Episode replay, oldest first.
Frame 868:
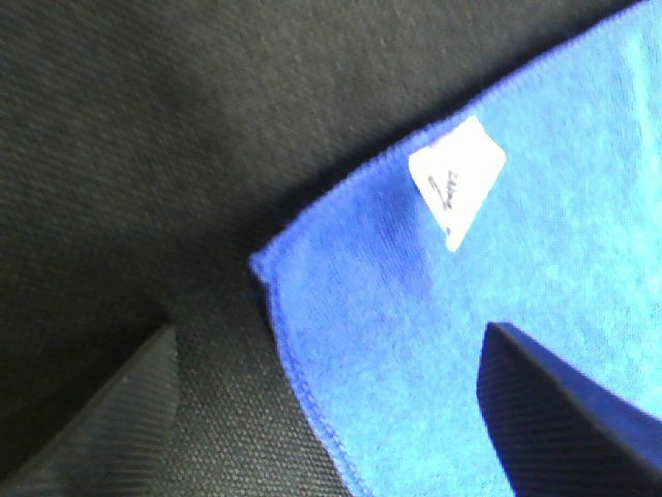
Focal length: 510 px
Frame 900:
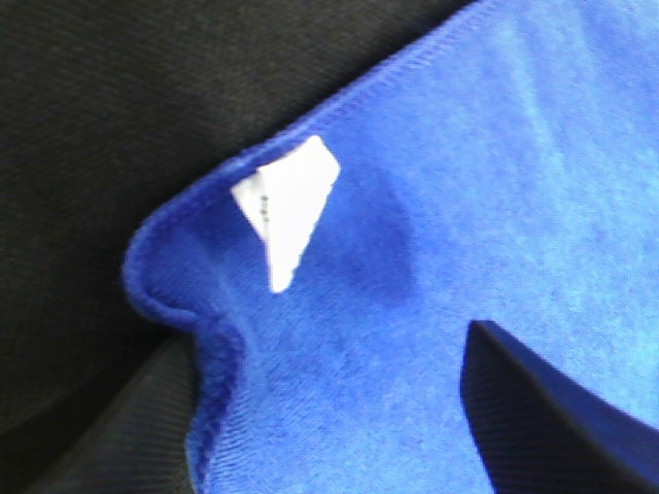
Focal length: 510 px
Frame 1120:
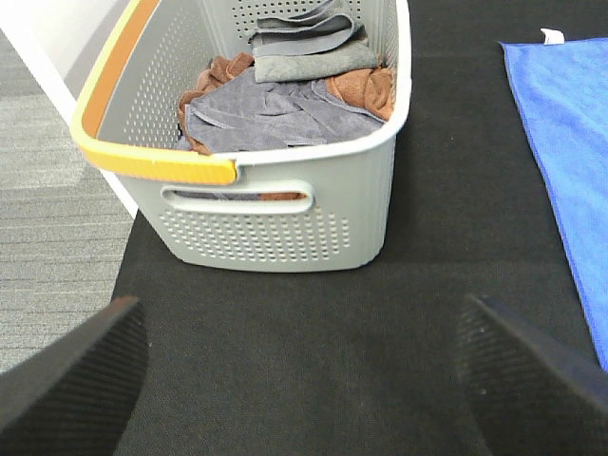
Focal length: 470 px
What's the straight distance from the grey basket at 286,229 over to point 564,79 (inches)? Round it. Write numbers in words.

Seventeen inches.

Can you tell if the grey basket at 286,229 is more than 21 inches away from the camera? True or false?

False.

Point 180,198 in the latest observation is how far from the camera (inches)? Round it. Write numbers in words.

Fifteen inches.

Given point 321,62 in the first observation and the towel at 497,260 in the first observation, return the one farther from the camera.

The towel at 497,260 in the first observation.

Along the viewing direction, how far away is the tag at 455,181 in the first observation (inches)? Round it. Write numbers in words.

Six inches.

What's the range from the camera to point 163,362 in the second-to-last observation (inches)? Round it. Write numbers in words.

Four inches.

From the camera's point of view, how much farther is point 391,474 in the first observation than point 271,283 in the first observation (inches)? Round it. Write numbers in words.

One inch.

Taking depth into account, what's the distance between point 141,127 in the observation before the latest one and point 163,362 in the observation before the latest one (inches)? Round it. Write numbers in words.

Two inches.

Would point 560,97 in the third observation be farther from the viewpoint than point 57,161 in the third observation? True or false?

False.

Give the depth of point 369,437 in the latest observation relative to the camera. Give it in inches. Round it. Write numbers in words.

Fifteen inches.

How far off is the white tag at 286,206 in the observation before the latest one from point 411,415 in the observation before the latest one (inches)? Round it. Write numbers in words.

Three inches.

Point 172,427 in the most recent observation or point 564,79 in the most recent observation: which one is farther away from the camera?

Point 564,79 in the most recent observation.

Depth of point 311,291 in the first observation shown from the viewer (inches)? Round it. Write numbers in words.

Five inches.

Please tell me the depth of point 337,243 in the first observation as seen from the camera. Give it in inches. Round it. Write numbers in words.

Five inches.

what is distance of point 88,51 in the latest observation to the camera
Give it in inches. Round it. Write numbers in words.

Twenty-two inches.

